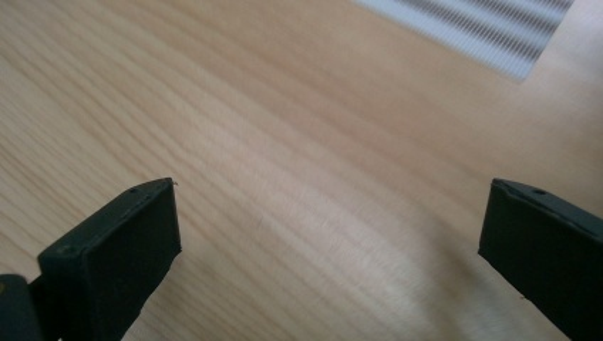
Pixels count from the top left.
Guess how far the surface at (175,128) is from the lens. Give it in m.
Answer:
0.130 m
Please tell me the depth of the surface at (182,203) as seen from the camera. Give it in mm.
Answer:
115 mm
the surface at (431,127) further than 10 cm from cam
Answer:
yes
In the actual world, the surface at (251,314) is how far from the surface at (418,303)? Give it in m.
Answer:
0.055 m
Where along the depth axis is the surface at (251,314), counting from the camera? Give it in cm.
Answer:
9.9 cm
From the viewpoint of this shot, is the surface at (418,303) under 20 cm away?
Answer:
yes
